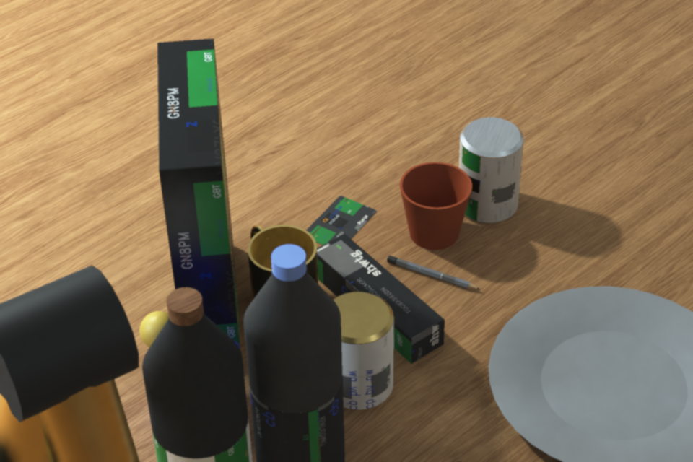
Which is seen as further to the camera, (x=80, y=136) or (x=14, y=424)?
(x=80, y=136)

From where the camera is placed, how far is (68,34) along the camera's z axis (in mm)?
2056

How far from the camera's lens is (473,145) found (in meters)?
1.683

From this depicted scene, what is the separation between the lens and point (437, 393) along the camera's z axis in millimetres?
1550

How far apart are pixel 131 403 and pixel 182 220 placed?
0.809 feet

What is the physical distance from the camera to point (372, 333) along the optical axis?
1466mm

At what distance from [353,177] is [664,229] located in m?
0.385

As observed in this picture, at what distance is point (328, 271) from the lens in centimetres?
164.8

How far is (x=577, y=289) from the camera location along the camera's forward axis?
5.372 feet

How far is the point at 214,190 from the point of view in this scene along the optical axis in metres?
1.391

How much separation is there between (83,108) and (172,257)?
0.549m

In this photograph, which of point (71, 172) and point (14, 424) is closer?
point (14, 424)

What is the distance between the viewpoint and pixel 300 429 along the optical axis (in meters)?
1.348

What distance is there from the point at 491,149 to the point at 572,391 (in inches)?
12.00

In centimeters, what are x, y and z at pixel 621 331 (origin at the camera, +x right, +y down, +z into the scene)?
(30.4, 11.1, 160.6)

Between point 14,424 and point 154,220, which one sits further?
point 154,220

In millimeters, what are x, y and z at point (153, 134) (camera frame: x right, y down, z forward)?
(-250, -125, 1885)
